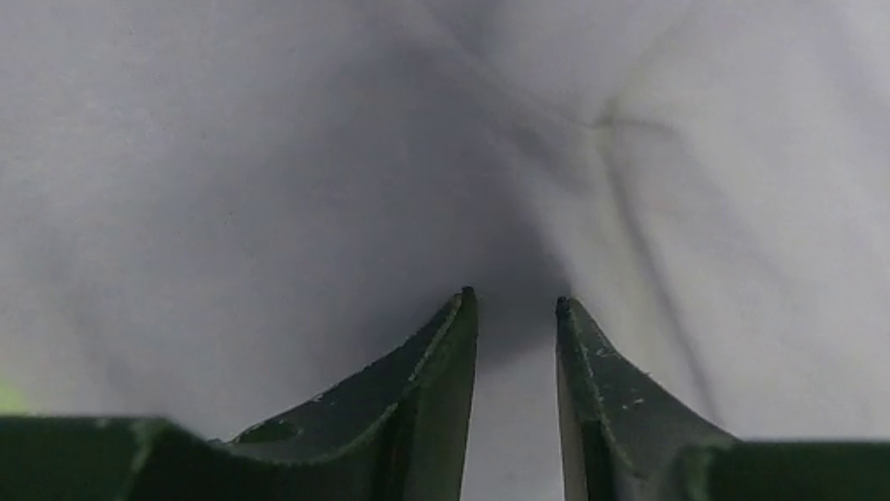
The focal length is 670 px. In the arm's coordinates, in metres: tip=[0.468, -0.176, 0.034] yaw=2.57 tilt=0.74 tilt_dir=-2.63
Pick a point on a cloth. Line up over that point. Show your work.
Cloth: pixel (510, 38)
Going straight down, the gripper lands at: (501, 298)
Error right in the image ≈ 0.000 m
Error up in the image ≈ 0.059 m
Image right, in the arm's axes = (cos(yaw), sin(yaw)) = (cos(2.57), sin(2.57)) = (-0.841, 0.541)
Image up, in the arm's axes = (-sin(yaw), cos(yaw)) = (-0.541, -0.841)
Move = error right · image right + error up · image up = 0.000 · (-0.841, 0.541) + 0.059 · (-0.541, -0.841) = (-0.032, -0.050) m
Target = tip + move = (0.468, -0.176) + (-0.032, -0.050) = (0.436, -0.226) m
Length of the move = √((-0.032)² + (-0.050)²) = 0.059 m
Lined up already (within 0.02 m)? 0.059 ≥ 0.02, so no
